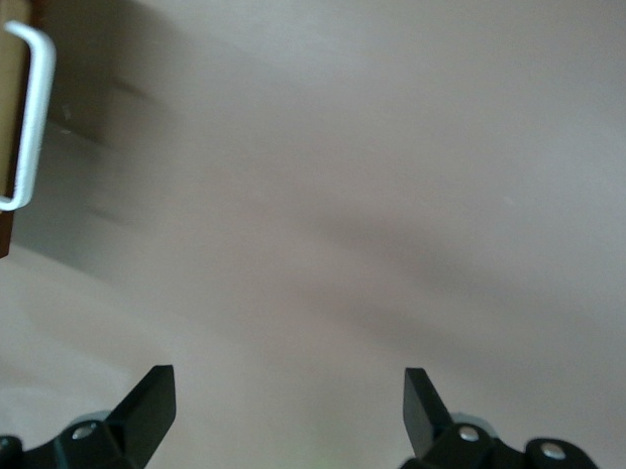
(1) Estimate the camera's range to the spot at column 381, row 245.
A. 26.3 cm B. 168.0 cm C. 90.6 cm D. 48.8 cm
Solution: D
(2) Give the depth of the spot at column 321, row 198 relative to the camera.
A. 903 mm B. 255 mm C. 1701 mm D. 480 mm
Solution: D
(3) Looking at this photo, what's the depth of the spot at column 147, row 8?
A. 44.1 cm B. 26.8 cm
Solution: A
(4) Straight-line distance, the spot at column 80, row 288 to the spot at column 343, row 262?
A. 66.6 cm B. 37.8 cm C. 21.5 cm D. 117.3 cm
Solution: B
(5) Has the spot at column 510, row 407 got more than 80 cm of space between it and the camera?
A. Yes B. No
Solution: B
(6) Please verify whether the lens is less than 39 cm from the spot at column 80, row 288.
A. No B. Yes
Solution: A
